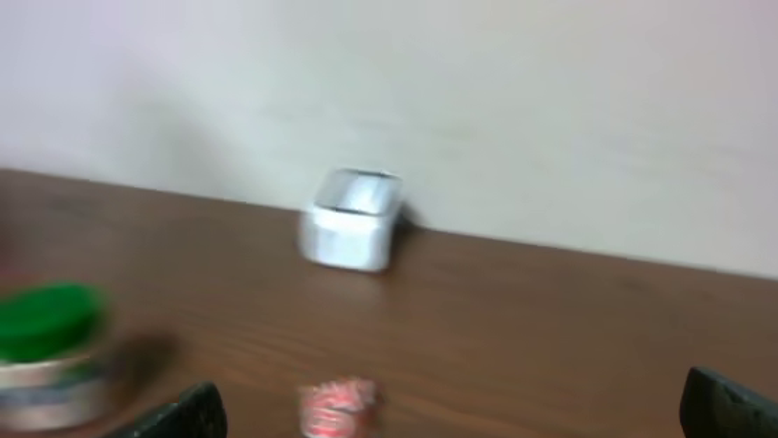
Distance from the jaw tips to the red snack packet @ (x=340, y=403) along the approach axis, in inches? 6.5 in
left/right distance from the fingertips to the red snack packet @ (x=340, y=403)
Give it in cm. Left: 7.1 cm
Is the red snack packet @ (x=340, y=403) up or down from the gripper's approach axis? Down
